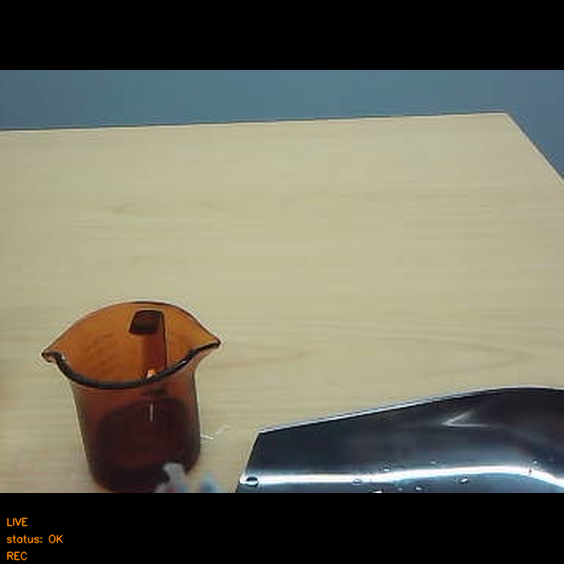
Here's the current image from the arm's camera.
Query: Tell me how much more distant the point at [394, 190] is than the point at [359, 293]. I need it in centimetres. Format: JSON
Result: {"estimate_cm": 12.3}
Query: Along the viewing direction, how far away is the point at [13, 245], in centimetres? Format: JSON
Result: {"estimate_cm": 50.4}
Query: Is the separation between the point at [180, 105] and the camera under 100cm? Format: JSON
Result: {"estimate": false}
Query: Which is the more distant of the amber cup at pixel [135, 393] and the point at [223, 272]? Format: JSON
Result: {"estimate": "point at [223, 272]"}
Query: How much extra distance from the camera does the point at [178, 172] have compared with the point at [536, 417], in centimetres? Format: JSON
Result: {"estimate_cm": 30.8}
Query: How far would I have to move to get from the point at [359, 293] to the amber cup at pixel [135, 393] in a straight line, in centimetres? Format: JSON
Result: {"estimate_cm": 19.3}
